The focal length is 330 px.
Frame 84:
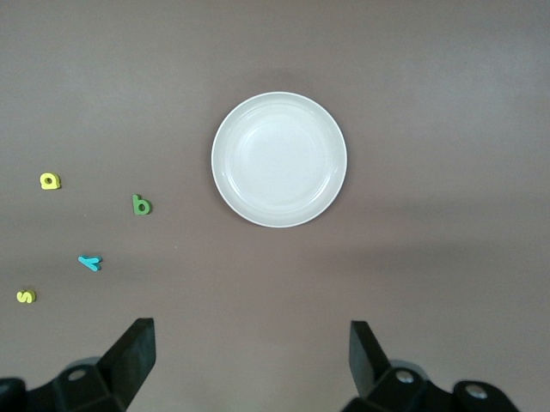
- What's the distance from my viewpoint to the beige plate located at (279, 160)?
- 0.505 m
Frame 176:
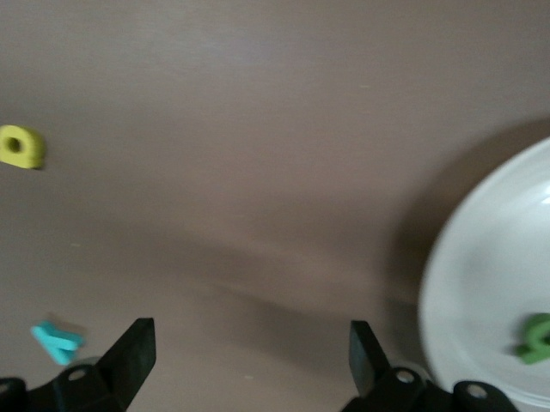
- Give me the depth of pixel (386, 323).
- 0.213 m
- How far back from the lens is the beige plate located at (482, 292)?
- 0.197 m
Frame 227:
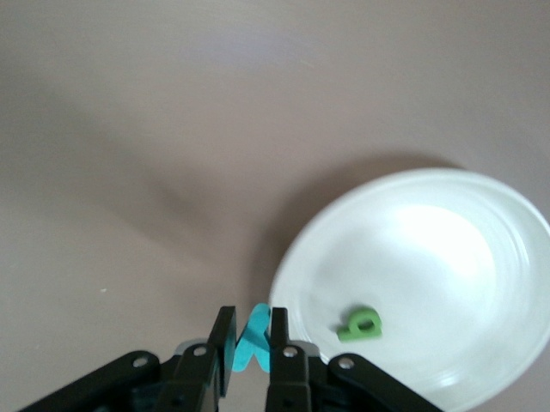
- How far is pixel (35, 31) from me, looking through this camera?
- 0.183 m
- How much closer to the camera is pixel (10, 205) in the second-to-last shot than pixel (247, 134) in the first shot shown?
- 0.272 m
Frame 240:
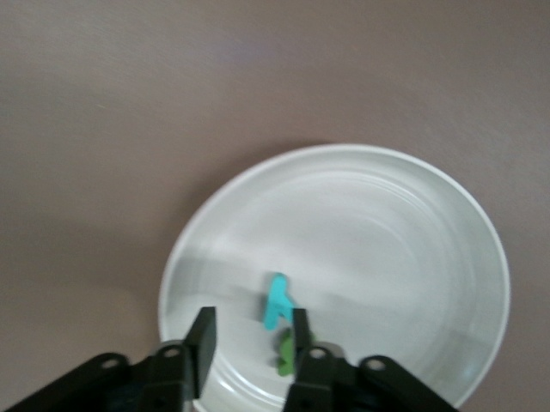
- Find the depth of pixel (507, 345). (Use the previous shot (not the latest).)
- 0.243 m
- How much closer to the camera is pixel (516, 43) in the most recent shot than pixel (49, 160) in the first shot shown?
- 0.327 m
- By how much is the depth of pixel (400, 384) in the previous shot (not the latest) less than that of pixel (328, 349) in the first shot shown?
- 0.474 m
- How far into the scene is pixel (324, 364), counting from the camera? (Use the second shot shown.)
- 0.224 m
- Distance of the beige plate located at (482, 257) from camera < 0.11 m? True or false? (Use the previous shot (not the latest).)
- false
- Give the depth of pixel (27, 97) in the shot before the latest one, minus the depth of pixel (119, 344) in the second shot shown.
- 0.069 m
